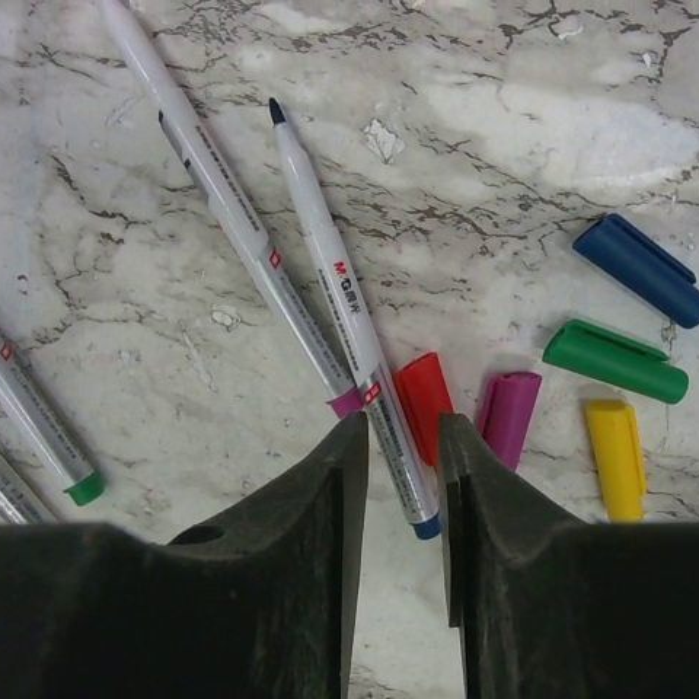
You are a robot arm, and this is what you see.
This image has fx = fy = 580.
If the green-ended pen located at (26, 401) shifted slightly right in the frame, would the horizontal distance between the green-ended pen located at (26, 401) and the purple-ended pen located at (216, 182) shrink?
Yes.
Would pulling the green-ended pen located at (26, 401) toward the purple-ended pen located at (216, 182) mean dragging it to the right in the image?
Yes.
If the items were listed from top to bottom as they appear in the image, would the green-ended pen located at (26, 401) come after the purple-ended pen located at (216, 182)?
Yes.
